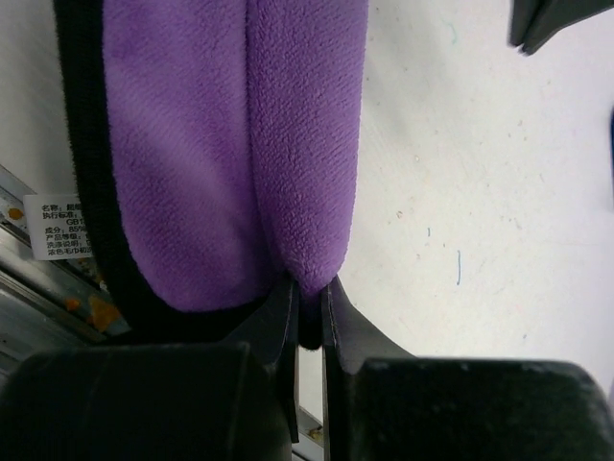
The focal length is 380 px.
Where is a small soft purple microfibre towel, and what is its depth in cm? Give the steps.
Location: (233, 95)
Endpoints: (112, 155), (356, 155)
Apparent size = 356 − 112 = 244 px
Physical size ≈ 8.0 cm
Depth = focal length × physical size ÷ apparent size = 380 × 8.0 ÷ 244 = 12.5 cm
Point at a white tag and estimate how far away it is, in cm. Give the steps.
Location: (56, 226)
Endpoints: (51, 195), (63, 259)
Apparent size = √((63 − 51)² + (259 − 195)²) = 65 px
Physical size ≈ 2.0 cm
Depth = focal length × physical size ÷ apparent size = 380 × 2.0 ÷ 65 = 11.7 cm
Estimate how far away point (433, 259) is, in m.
0.239
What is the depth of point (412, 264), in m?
0.227
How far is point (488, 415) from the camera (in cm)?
3.0
